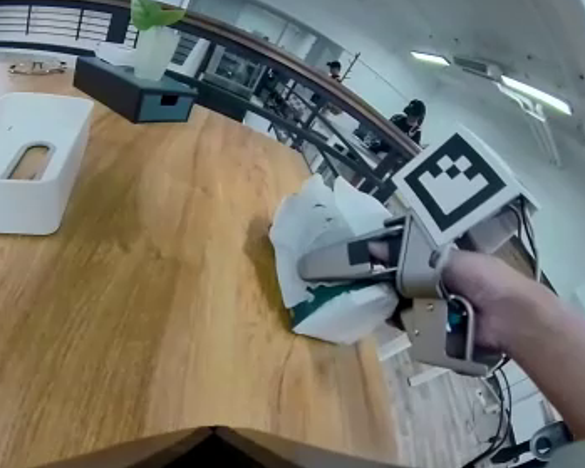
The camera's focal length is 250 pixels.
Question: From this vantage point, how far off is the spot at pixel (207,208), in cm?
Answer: 32.2

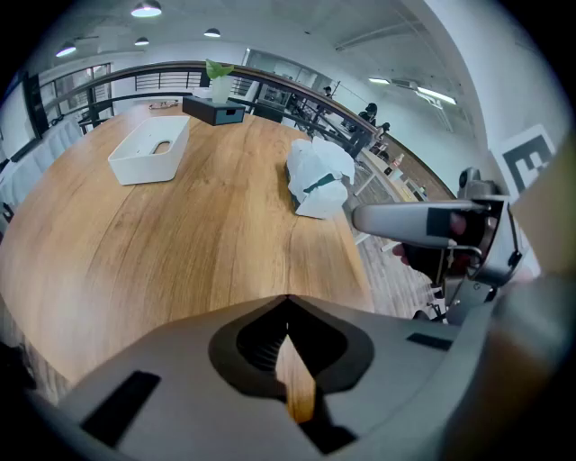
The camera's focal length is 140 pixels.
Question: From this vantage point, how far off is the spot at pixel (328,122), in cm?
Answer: 155.8

